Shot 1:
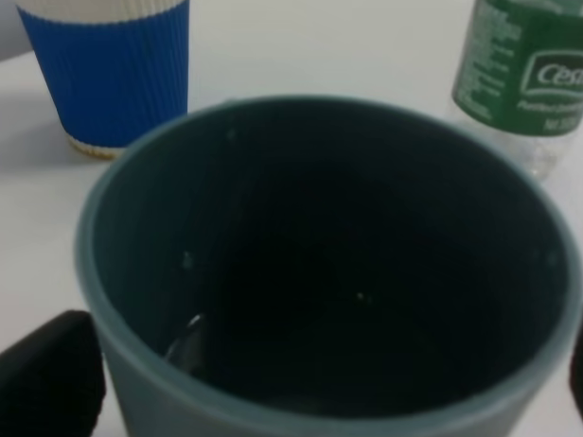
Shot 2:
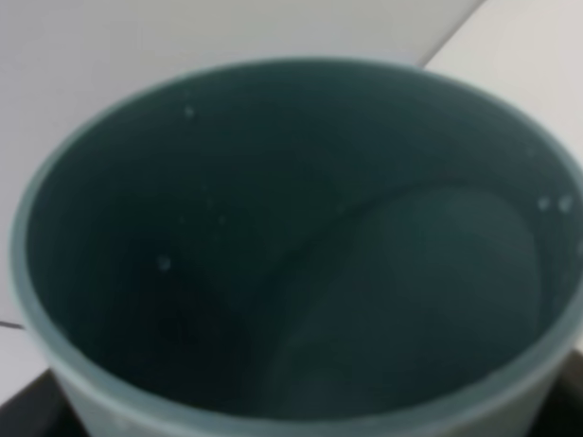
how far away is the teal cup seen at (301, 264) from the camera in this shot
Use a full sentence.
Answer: From where the picture was taken, the teal cup seen at (301, 264) is about 15.4 centimetres away.
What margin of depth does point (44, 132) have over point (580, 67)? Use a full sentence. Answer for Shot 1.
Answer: Point (44, 132) sits deeper in the scene than point (580, 67), by 5.1 centimetres.
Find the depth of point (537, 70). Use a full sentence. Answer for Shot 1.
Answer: The range from the camera to point (537, 70) is 27.3 centimetres.
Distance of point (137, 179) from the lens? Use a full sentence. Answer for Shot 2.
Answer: Looking through the camera, point (137, 179) is about 11.9 centimetres away.
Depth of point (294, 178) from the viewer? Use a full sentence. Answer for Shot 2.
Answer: The estimated depth of point (294, 178) from the camera is 14.3 centimetres.
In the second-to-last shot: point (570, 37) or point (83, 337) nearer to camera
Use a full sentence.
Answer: Between point (570, 37) and point (83, 337), the one more in the foreground is point (83, 337).
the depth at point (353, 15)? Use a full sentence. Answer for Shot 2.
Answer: Seen from the camera, point (353, 15) lies at a depth of 40.1 centimetres.
